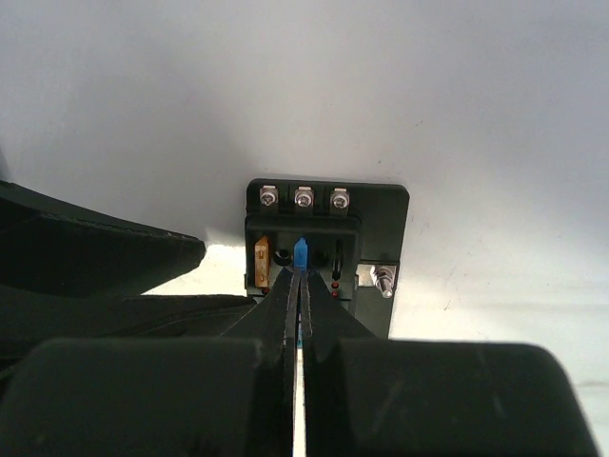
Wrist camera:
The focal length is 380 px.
Right now, the blue fuse at column 301, row 249 is 0.011 metres from the gripper tips.
